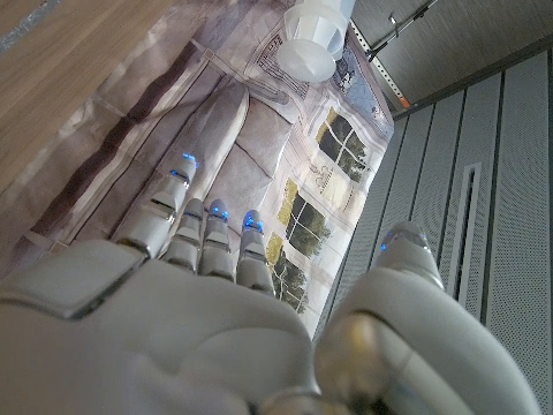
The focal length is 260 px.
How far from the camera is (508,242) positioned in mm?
1263

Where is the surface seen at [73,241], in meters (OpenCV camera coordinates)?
(-0.369, 0.057, 0.420)

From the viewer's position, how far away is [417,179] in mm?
1806

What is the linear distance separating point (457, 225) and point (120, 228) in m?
1.58

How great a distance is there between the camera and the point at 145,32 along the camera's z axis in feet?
1.90

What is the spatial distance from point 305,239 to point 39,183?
67.5cm

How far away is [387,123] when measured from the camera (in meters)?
1.14

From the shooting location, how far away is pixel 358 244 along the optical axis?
179.2cm

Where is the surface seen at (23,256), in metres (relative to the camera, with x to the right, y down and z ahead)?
(-0.437, 0.078, 0.389)

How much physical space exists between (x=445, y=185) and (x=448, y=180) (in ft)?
0.11

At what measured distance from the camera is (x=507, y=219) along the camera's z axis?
1322 millimetres

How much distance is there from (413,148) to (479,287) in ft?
3.48

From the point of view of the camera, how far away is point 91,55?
417 millimetres

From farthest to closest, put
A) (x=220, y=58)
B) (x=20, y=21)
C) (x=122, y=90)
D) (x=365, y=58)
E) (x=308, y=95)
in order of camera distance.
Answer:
(x=365, y=58) > (x=308, y=95) > (x=220, y=58) > (x=122, y=90) > (x=20, y=21)

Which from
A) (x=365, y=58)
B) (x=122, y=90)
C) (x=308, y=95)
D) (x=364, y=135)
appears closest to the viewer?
(x=122, y=90)

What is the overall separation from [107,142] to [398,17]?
2.02 metres

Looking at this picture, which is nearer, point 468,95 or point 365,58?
point 365,58

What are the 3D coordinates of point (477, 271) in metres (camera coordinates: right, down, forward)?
(0.896, 0.271, 1.274)

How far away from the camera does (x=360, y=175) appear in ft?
3.24

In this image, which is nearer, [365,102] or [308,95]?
[308,95]

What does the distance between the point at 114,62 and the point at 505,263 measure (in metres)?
1.58

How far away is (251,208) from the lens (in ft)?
2.12

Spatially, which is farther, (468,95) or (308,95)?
(468,95)
